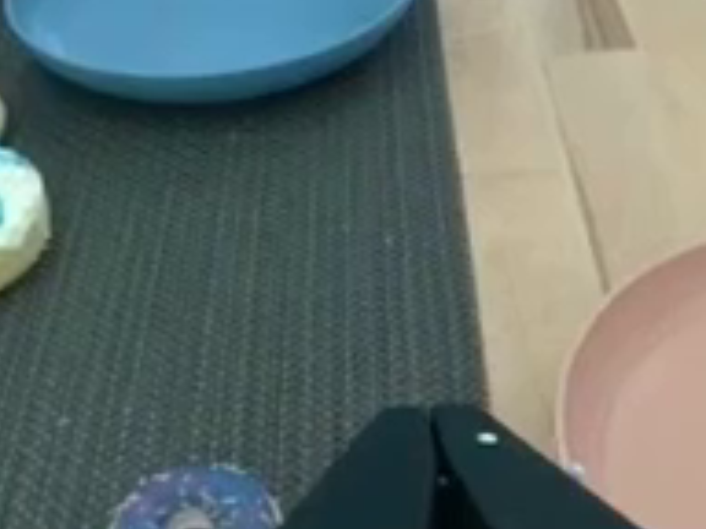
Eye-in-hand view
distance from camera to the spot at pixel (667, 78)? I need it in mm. Approx. 540 mm
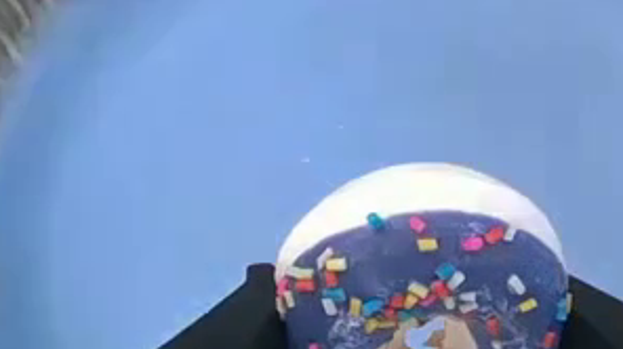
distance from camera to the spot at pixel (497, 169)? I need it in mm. Approx. 161 mm
